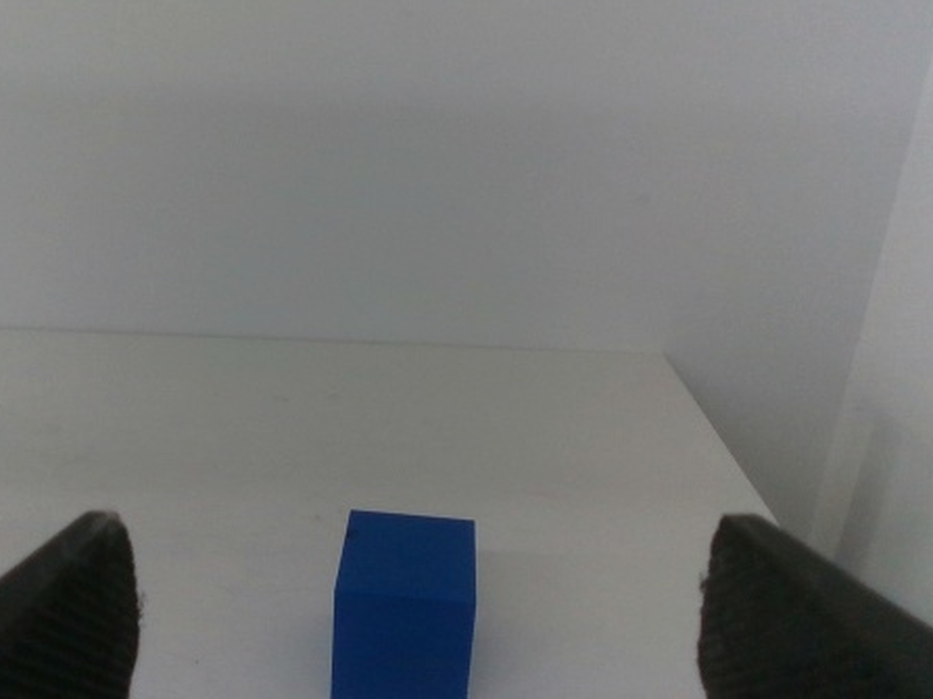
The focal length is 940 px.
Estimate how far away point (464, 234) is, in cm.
63.7
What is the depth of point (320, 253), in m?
0.643
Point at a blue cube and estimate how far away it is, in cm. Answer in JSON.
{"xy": [408, 599], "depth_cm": 32.4}
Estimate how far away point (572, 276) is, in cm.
64.7
